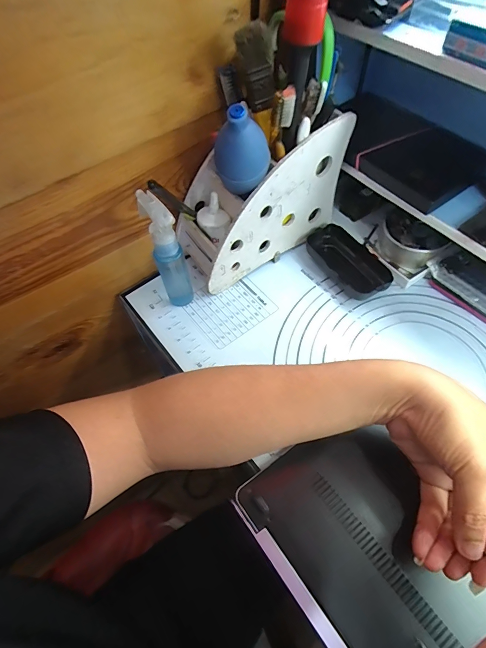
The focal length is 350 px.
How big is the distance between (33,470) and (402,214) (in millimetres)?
444

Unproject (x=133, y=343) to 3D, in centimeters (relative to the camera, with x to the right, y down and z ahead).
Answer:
(-16.4, 3.2, 52.5)

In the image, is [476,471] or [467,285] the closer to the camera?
[476,471]

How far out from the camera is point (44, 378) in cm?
45.7

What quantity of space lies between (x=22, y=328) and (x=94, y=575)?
17.31 inches

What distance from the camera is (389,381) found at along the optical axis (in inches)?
10.15

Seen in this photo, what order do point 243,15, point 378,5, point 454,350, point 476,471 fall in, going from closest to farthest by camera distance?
point 476,471 < point 378,5 < point 243,15 < point 454,350

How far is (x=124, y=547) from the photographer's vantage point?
22.58 inches

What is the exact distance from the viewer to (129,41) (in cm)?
27.8

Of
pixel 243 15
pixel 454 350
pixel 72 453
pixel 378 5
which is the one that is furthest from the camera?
pixel 454 350

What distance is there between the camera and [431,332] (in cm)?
38.8

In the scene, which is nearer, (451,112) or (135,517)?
(451,112)

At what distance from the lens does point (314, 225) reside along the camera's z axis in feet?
1.47

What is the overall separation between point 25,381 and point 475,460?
474 millimetres

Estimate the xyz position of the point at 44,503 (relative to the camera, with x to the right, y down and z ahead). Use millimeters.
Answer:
(-130, 119, 222)

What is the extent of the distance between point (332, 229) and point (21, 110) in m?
0.33

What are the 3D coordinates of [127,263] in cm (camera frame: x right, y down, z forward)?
(-13.6, -6.8, 42.1)

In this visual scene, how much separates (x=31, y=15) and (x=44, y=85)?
3.7 cm

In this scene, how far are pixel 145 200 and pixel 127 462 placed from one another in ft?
0.74

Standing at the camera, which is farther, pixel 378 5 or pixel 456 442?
pixel 378 5

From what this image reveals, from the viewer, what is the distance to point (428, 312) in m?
0.40

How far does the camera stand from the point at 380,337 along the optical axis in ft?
1.27

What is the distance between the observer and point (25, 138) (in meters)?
0.28
